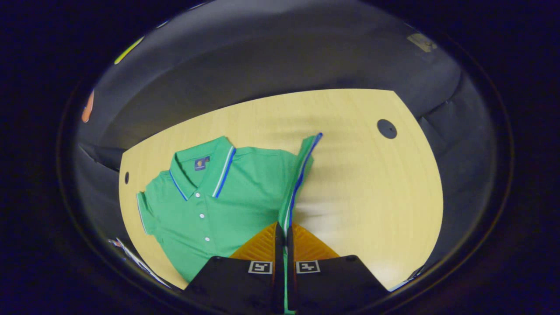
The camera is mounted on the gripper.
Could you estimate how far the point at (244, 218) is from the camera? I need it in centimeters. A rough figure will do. 21 centimeters from the camera.
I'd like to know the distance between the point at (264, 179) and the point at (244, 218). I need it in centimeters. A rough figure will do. 8 centimeters or so.
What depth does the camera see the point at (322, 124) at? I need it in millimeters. The point at (322, 124) sits about 261 millimeters away.
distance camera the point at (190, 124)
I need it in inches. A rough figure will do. Around 12 inches.
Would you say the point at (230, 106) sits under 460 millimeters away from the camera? yep
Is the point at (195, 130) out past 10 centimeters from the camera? yep
